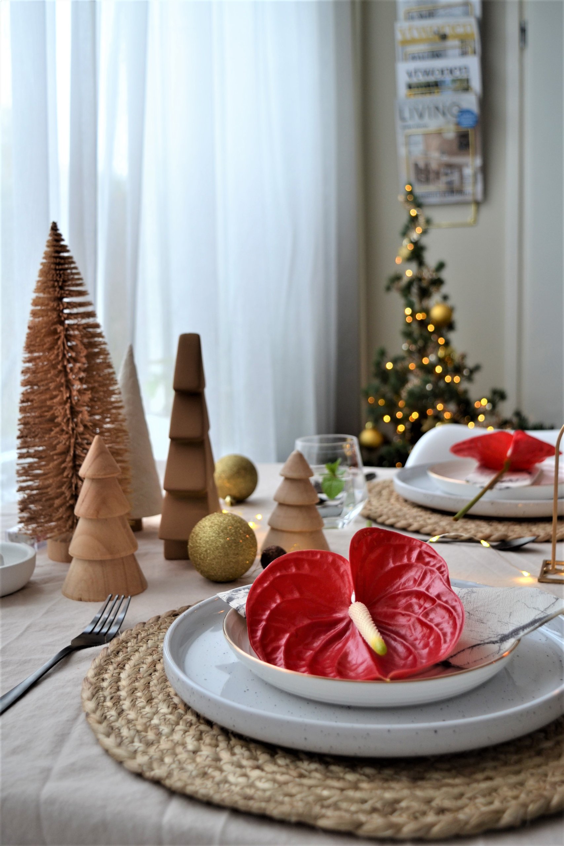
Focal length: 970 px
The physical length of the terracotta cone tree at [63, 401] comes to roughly 30.7 centimeters.
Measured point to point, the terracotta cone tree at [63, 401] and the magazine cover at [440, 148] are 233.0 centimeters apart.
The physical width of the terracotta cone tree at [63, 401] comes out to 9.4 centimeters.
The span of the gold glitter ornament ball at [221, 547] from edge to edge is 5.8 centimeters.
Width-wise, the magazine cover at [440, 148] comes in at 25.2 centimeters.
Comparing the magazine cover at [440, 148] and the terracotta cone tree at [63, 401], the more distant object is the magazine cover.
